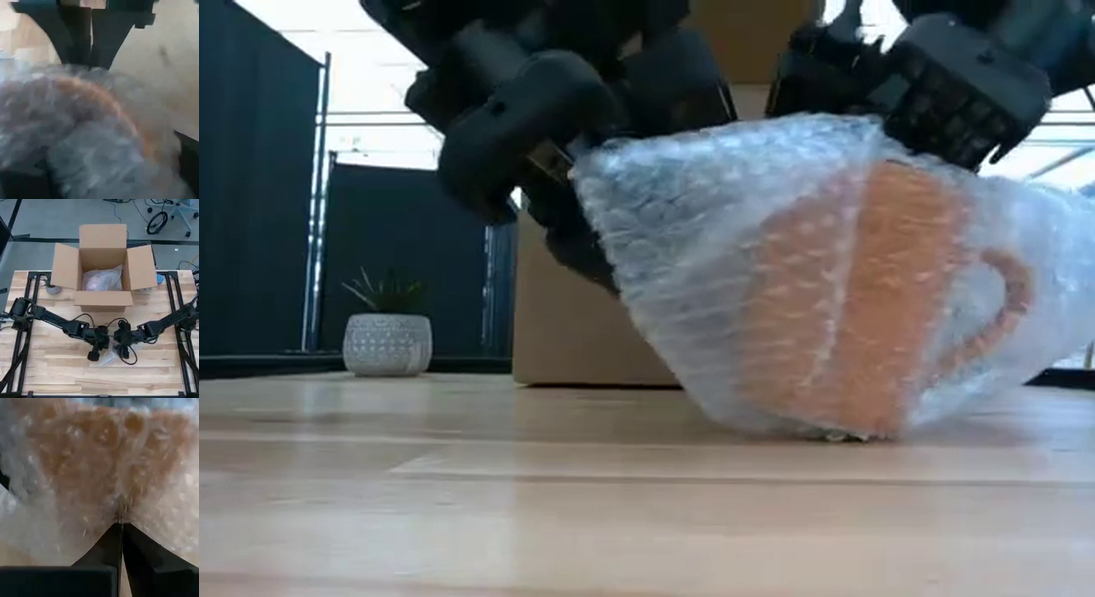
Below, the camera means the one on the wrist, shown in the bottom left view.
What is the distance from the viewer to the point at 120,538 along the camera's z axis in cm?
8.1

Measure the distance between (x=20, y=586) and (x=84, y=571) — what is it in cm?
1.3

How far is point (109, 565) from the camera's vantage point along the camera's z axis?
5.8 cm

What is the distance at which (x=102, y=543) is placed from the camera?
0.247ft

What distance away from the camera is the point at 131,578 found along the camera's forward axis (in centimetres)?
8.3

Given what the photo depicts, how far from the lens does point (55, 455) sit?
12.5 cm

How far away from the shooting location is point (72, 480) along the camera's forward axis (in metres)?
0.127

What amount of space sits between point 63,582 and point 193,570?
26 mm

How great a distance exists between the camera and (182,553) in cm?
14.2

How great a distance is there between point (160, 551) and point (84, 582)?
0.042 metres

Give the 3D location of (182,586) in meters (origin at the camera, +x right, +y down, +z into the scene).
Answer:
(0.018, 0.020, 0.038)

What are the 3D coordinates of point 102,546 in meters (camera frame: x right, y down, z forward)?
(0.001, 0.020, 0.072)

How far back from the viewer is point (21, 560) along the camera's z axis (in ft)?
0.451

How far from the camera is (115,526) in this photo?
3.80 inches

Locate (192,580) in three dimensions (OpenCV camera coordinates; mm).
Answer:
(19, 17, 34)
